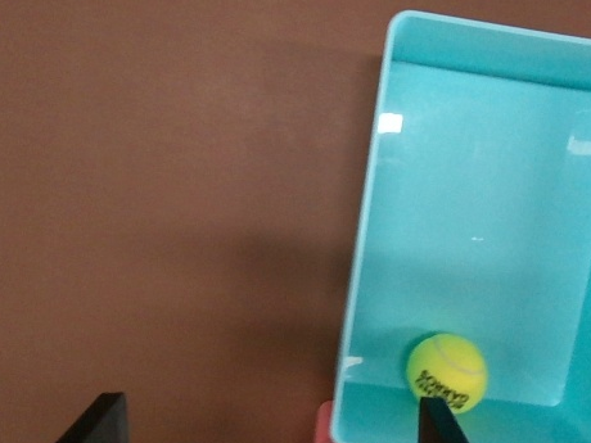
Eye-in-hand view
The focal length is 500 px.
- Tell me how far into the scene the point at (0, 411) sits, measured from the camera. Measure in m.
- 0.473 metres or so.
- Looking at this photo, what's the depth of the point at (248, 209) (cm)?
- The depth is 45.1 centimetres.
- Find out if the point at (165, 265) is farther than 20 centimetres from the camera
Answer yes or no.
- Yes
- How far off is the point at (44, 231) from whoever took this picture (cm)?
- About 45.6 centimetres from the camera.
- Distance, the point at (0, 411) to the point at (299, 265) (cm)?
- About 31.7 centimetres apart.
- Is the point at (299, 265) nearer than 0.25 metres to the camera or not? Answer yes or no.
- No
